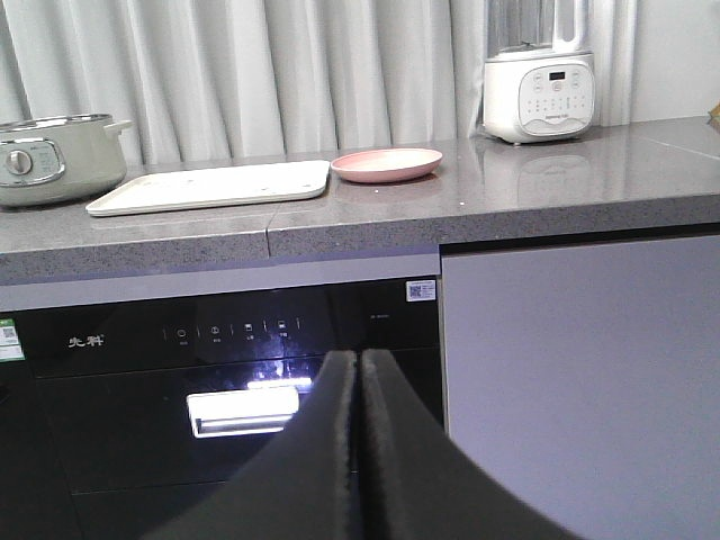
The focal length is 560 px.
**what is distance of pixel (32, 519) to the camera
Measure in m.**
~0.909 m

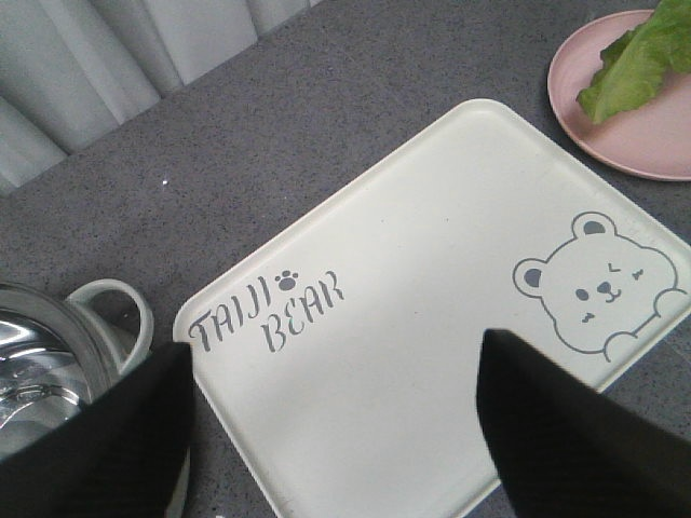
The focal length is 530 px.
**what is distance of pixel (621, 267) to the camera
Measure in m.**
~0.439 m

